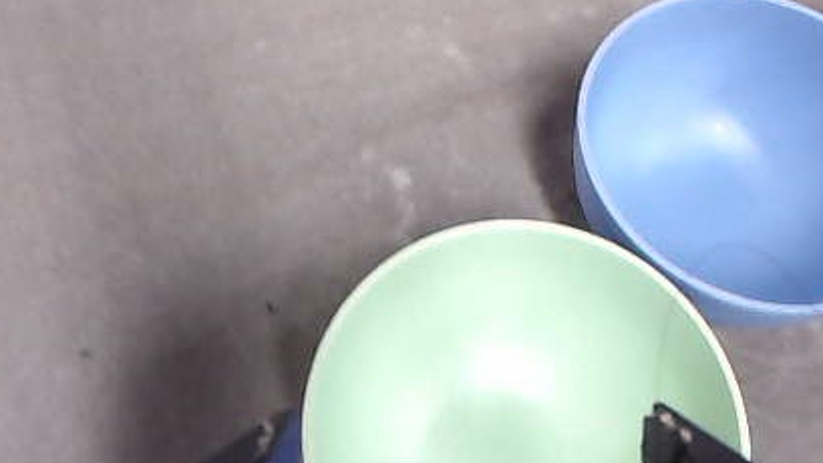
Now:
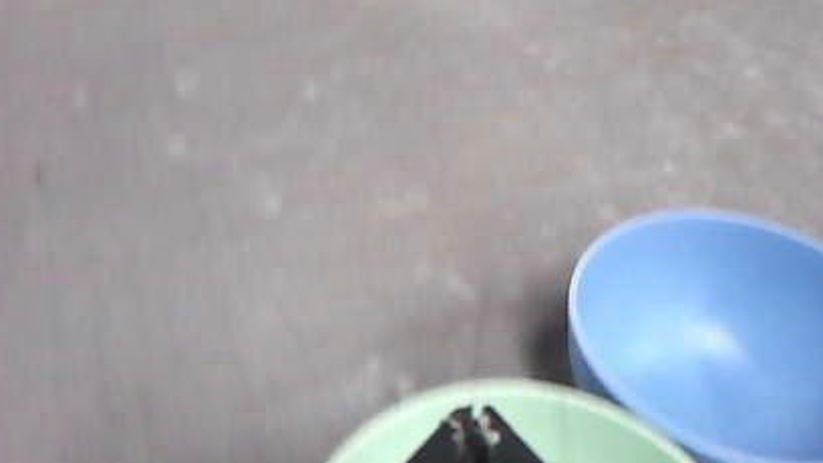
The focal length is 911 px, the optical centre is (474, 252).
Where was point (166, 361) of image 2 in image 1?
[147, 149]
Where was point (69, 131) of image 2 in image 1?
out of view
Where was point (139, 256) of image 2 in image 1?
[99, 16]
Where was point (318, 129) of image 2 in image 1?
out of view
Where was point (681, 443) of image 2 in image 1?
[689, 289]
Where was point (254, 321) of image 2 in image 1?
[237, 99]
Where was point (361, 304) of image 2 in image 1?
[351, 78]
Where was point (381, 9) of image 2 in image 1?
out of view
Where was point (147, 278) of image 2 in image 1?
[113, 45]
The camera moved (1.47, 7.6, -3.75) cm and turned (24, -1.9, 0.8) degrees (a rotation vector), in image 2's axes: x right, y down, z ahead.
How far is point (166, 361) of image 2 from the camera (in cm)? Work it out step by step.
Same point in image 1: (147, 149)
Lens distortion: small
With the camera's turn undone = (147, 149) rotated by (-24, 1.9, -0.8) degrees = (169, 544)
Disparity in y = 544 - 361 = 183 px
Pixels from centre = 544 - 252 = 292 px
Depth = (focal length * move down - pixels from centre * move ahead) / disparity = (911 * 7.6 - 292 * (-3.75)) / 183 = (6923.6 - (-1095)) / 183 = 8018.6 / 183 = 43.8 cm
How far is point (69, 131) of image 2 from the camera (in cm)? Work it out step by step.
Same point in image 1: out of view, so can't triangulate
Depth by eye ≈ 56.0 cm
